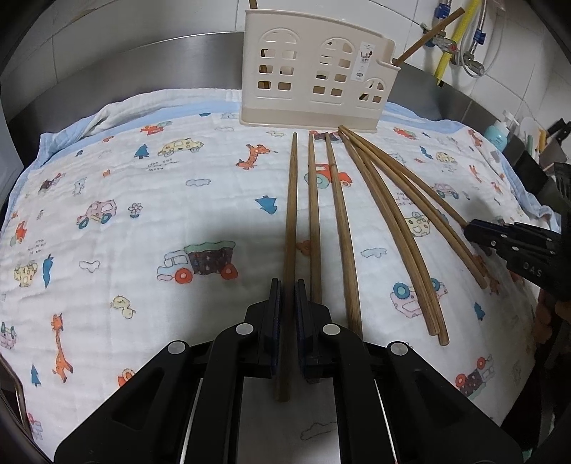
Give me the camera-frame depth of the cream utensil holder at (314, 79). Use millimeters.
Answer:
Close to 199 mm.
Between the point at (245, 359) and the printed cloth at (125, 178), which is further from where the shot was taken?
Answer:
Farther: the printed cloth at (125, 178)
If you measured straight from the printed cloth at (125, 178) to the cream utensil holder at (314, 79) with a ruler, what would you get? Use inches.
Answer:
I'd say 8.7 in.
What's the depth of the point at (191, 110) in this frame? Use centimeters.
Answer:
It's 25.0 cm away.
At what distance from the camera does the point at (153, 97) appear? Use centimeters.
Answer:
About 22.9 cm.
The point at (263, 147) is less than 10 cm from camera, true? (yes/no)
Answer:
No.
